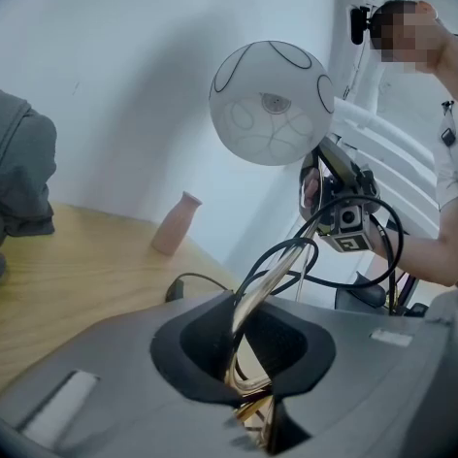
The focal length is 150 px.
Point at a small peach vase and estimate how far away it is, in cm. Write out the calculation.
Location: (172, 232)
Opposite edges: (165, 217), (187, 230)
Size in pixels = √((187 - 165)² + (230 - 217)²) = 26 px
Actual size ≈ 5.1 cm
Depth = focal length · actual size / size in pixels = 150 · 5.1 / 26 = 29.4 cm
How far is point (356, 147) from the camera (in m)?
0.96
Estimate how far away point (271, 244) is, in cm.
107.4
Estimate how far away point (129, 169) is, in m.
0.26
